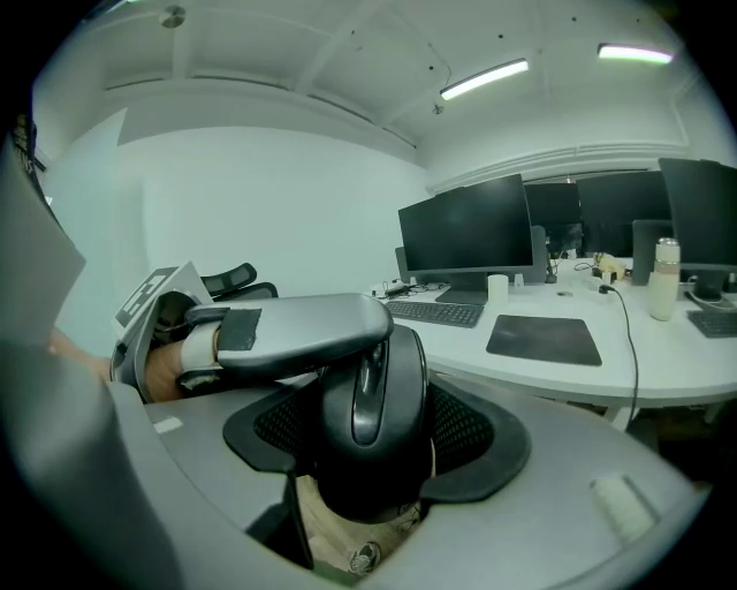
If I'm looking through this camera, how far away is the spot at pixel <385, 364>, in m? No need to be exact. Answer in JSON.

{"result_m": 0.08}

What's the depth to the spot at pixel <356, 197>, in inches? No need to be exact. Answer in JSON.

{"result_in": 78}

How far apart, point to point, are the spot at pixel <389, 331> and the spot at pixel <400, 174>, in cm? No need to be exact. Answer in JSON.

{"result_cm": 324}

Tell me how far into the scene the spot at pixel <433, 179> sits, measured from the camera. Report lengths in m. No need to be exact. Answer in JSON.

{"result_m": 3.06}

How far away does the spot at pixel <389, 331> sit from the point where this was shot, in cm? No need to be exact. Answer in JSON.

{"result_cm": 8}

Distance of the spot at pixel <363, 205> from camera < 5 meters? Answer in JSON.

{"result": true}

